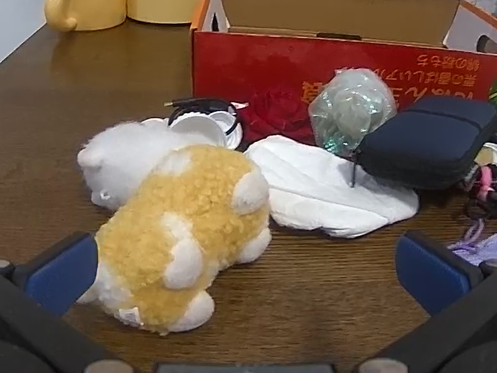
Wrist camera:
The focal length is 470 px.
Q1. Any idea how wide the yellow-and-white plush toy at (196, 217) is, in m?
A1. 0.052

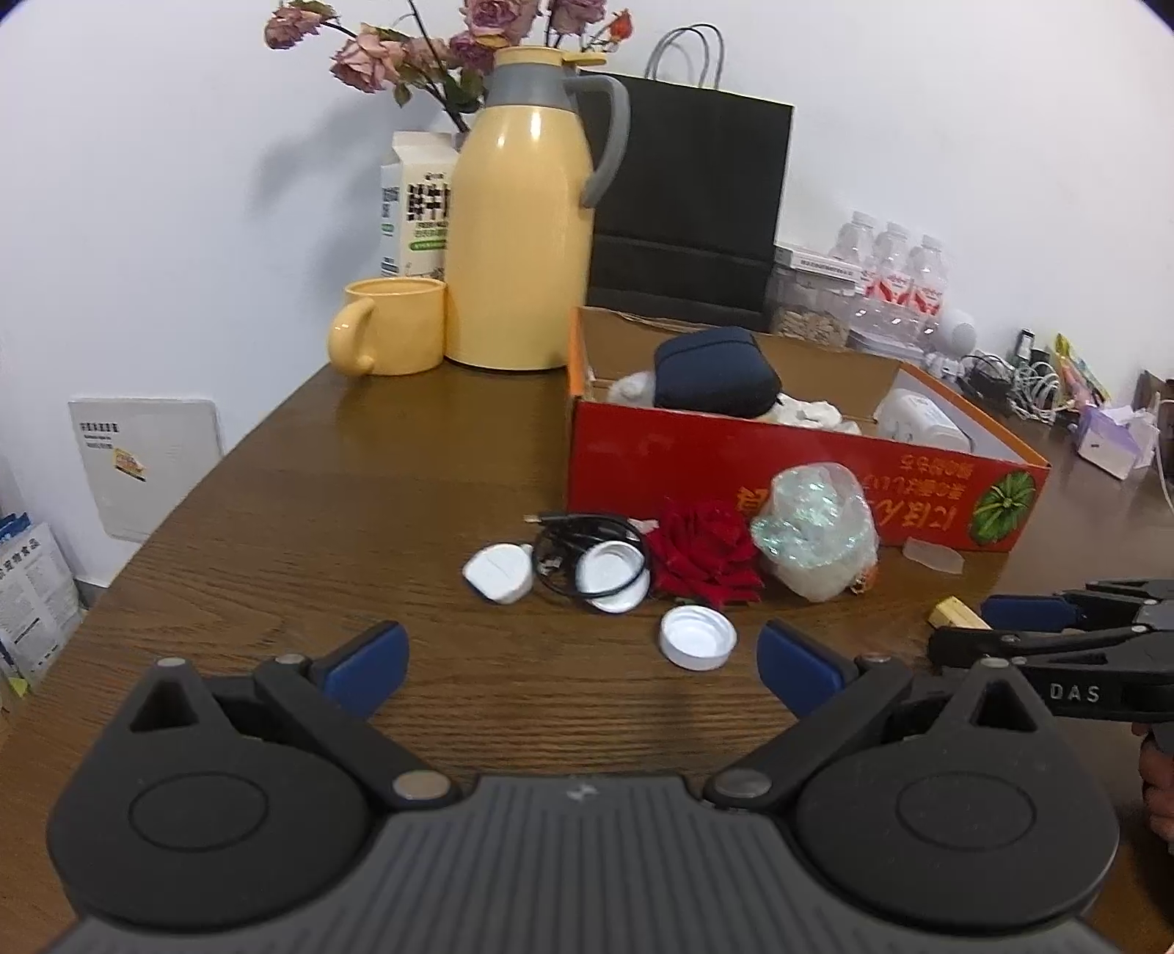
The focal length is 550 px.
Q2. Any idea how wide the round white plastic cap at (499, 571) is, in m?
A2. 0.031

